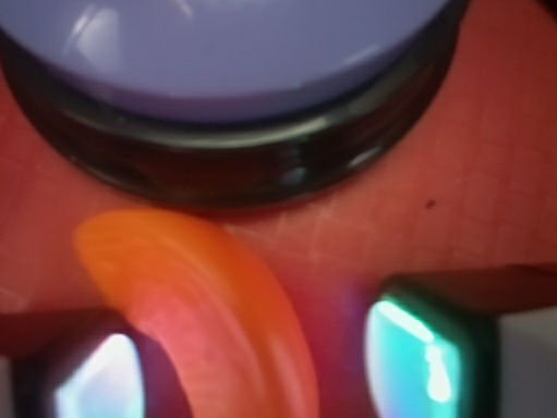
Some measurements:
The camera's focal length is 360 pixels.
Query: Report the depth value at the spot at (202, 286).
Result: The camera is 64 mm from the spot at (202, 286).
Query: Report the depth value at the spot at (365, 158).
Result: The camera is 61 mm from the spot at (365, 158).
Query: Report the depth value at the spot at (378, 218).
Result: The camera is 70 mm from the spot at (378, 218).
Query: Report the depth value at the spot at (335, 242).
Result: The camera is 68 mm from the spot at (335, 242).
